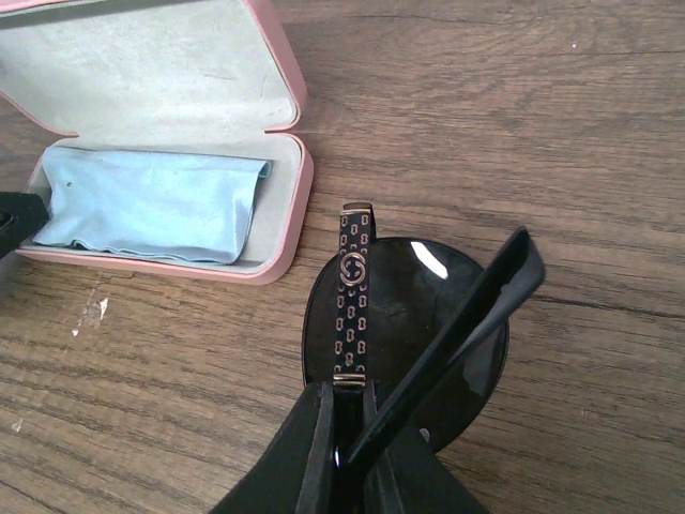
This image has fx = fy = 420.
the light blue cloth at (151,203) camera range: 0.20 m
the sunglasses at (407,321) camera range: 0.11 m
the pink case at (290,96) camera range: 0.17 m
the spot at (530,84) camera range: 0.18 m
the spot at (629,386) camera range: 0.13 m
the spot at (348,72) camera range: 0.21 m
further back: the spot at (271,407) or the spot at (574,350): the spot at (271,407)
